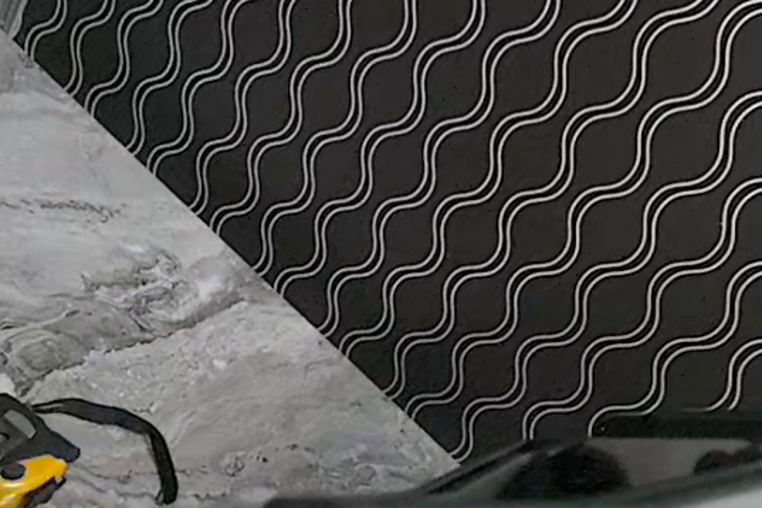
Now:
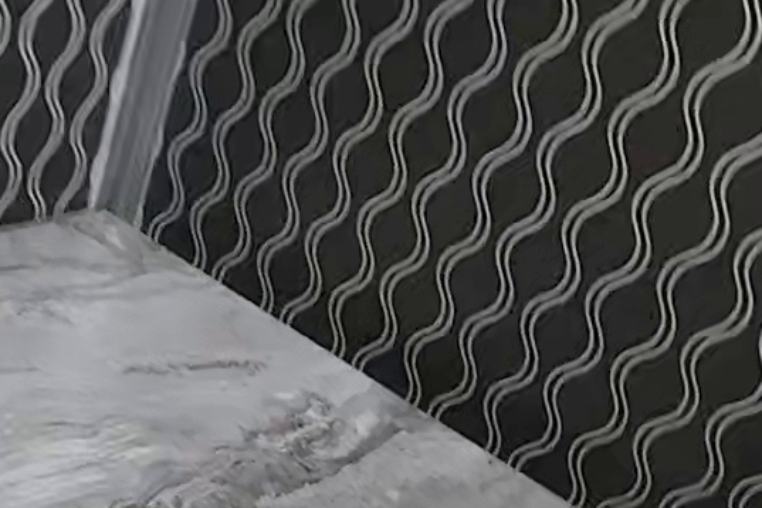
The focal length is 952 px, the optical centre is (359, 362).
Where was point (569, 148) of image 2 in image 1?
[445, 64]
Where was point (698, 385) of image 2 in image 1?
[519, 311]
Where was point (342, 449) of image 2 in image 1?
[180, 311]
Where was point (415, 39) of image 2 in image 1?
out of view
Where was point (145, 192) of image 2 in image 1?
out of view
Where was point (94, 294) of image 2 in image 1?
out of view
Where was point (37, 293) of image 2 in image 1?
out of view
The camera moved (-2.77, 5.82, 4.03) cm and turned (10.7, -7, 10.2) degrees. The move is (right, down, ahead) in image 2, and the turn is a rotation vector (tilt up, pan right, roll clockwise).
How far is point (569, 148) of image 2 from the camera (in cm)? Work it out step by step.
Match in image 1: (445, 64)
Lens distortion: small, but non-square pixels can throw off triangulation
Depth ~ 73.5 cm
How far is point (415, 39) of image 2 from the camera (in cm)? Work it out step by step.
Match in image 1: out of view, so can't triangulate
Depth ~ 77.5 cm
